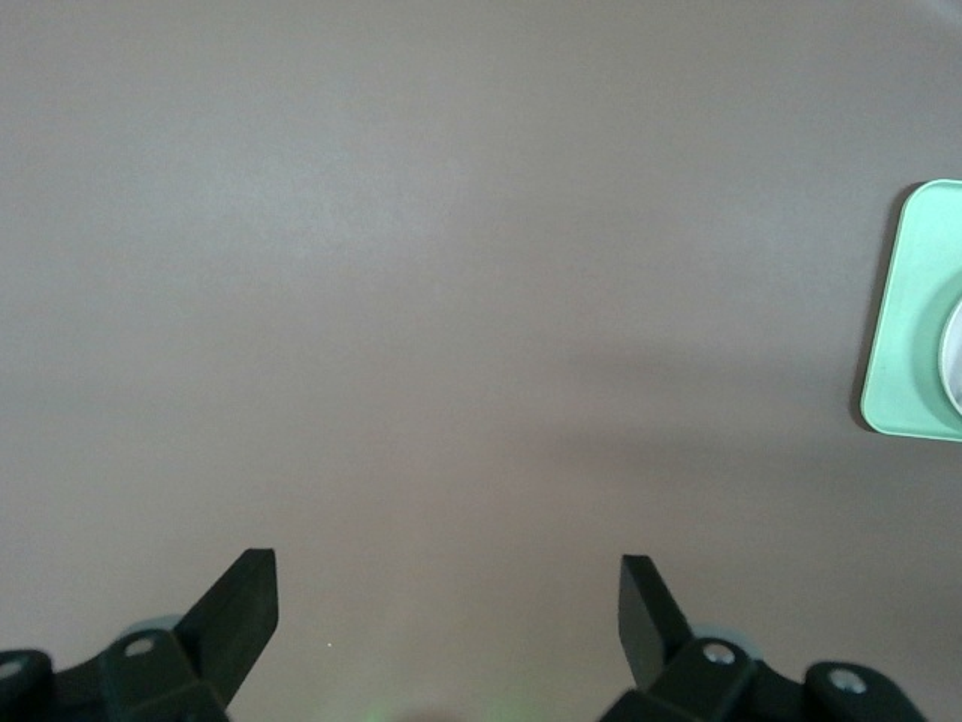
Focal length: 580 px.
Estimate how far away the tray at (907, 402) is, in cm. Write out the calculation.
True size: about 25.5 cm
Edge pixels: (911, 194), (911, 435)
Apparent size = 435 - 194 = 241 px
Distance from the camera = focal length * true size / apparent size = 580 * 25.5 / 241 = 61.4 cm
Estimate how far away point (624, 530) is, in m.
0.65
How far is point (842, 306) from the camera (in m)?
0.61
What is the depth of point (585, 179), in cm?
60.1
